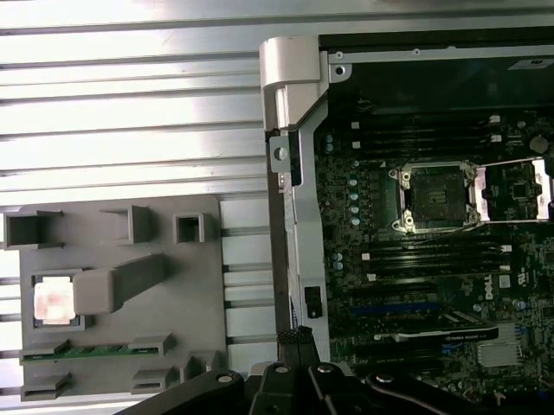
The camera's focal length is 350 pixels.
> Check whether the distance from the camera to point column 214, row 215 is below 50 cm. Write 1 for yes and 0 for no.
1
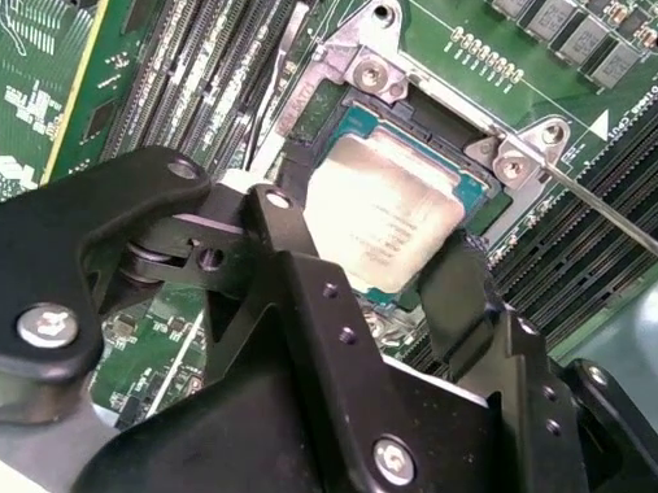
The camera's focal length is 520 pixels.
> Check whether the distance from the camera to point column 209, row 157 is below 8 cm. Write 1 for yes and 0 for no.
0
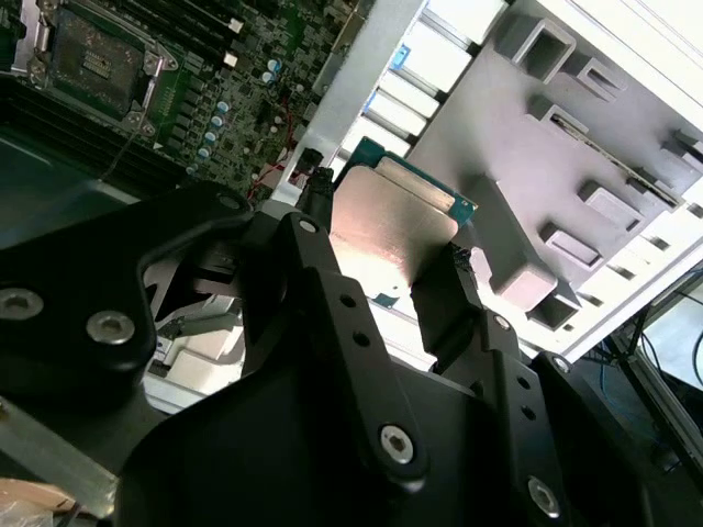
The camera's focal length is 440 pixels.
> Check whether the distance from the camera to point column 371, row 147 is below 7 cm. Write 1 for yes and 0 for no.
0
